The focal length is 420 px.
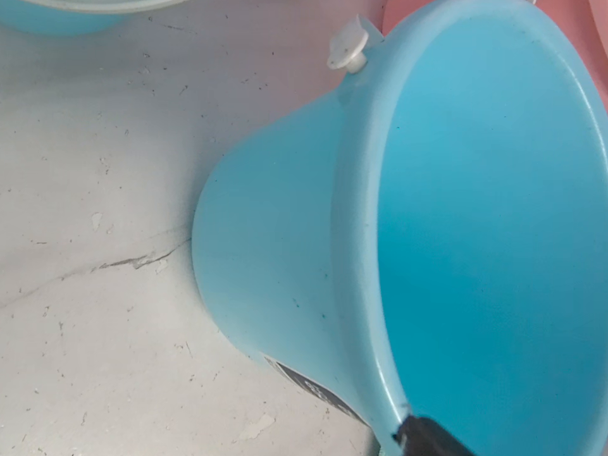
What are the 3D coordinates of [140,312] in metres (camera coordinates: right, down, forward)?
(-0.114, 0.055, 0.281)

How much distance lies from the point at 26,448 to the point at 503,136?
1.094ft

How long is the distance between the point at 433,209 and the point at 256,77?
16.7 cm

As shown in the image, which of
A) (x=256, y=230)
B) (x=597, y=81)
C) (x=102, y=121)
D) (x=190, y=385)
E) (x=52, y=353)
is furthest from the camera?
(x=597, y=81)

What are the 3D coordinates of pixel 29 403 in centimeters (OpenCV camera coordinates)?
(-16.6, 10.1, 23.3)

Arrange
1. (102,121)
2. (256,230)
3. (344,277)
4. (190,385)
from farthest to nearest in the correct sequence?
(190,385), (102,121), (256,230), (344,277)

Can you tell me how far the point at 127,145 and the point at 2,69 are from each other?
0.295 feet

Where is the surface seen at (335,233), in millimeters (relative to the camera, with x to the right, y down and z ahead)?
(9, 1, 156)

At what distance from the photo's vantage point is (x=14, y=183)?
0.748 feet

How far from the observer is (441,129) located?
0.288 metres

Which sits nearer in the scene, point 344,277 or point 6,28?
point 344,277

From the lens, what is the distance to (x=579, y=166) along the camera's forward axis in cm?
27.7

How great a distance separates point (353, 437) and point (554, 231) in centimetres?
23.6

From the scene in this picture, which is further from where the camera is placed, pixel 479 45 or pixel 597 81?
pixel 597 81

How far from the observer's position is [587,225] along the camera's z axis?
0.280 metres

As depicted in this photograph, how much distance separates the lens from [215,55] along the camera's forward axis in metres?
0.327

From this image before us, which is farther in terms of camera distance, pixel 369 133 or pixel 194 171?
pixel 194 171

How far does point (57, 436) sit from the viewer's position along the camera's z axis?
0.799 feet

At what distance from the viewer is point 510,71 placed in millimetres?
251

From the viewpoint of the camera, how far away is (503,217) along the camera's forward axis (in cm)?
30.1

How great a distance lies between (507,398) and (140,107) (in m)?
0.277

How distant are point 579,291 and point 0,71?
356 mm

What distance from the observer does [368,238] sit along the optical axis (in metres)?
0.153
